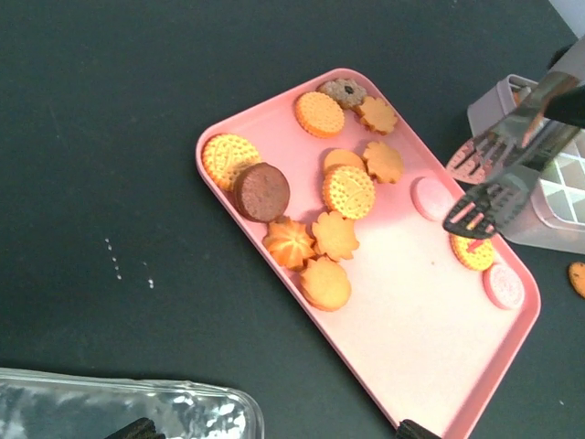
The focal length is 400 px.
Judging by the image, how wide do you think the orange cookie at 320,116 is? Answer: 1.9 in.
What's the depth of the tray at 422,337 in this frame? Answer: 12.7 in.
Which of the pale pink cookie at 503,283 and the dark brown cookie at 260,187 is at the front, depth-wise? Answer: The dark brown cookie.
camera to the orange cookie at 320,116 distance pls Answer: 14.2 in.
